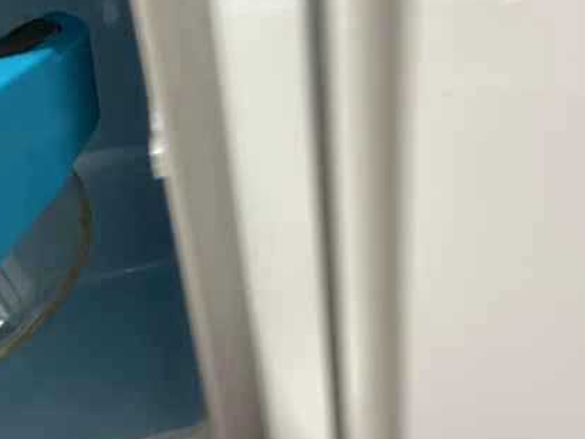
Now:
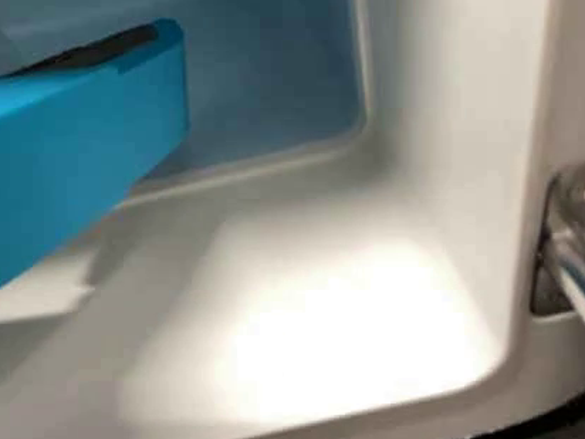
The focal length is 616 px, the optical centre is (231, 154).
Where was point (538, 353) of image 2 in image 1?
out of view
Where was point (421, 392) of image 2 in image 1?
out of view
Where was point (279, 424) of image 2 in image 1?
out of view
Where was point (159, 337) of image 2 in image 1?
out of view
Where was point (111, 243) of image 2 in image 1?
out of view
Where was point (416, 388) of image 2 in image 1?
out of view
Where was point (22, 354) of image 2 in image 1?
out of view
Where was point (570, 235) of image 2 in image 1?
out of view
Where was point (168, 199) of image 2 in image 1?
out of view
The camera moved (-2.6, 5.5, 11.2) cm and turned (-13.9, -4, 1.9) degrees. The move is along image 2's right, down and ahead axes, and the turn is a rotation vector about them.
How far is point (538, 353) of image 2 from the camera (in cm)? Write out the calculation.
In image 1: out of view, so can't triangulate
Depth by eye ~ 11.6 cm
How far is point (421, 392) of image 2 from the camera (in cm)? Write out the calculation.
In image 1: out of view, so can't triangulate
Depth by eye ~ 12.1 cm
